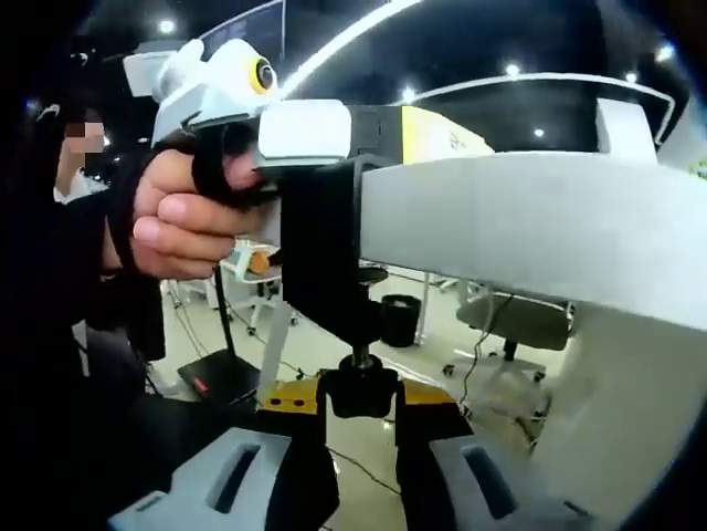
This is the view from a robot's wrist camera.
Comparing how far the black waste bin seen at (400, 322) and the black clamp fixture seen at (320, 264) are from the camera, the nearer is the black clamp fixture.
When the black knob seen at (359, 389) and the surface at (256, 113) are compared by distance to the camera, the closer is the surface at (256, 113).
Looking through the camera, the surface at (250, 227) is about 11.2 centimeters away.
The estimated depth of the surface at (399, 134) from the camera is 7.6 centimeters.
